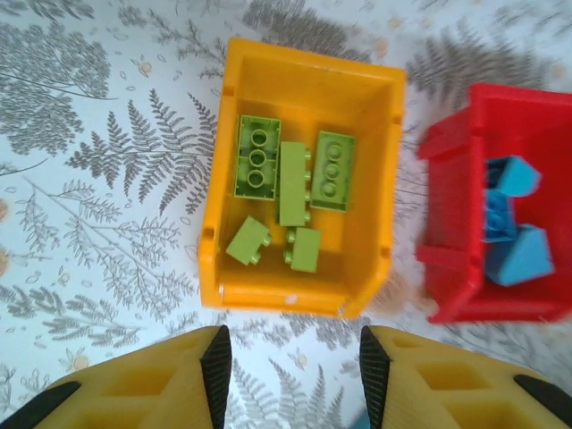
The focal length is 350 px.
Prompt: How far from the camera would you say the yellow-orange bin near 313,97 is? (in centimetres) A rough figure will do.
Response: It's 27 centimetres away.

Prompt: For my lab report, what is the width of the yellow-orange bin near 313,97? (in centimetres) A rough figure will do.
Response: Around 12 centimetres across.

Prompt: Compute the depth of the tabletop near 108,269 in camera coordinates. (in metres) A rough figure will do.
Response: Roughly 0.27 metres.

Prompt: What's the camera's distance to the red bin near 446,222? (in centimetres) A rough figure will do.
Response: It's roughly 27 centimetres from the lens.

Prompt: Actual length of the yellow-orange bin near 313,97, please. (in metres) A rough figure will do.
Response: Probably 0.18 metres.

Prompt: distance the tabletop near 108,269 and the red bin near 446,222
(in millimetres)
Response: Somewhere around 270 millimetres.

